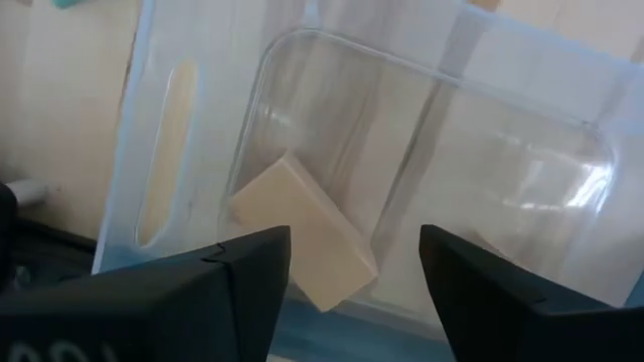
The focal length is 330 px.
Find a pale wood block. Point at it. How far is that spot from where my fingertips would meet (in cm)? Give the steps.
Where the fingertips would meet: at (355, 241), depth ≈ 11.0 cm
Pale wood block: at (283, 199), depth ≈ 13.4 cm
Forward = object depth - fingertip depth = 13.4 - 11.0 = 2.4 cm
Right of the fingertips ≈ -2.7 cm
Down from the fingertips ≈ -1.3 cm
Total distance = √(forward² + right² + down²) = √(2.4² + (-2.7)² + (-1.3)²) = 3.8 cm
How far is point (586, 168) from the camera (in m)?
0.161
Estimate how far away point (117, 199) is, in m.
0.158
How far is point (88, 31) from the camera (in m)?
0.142
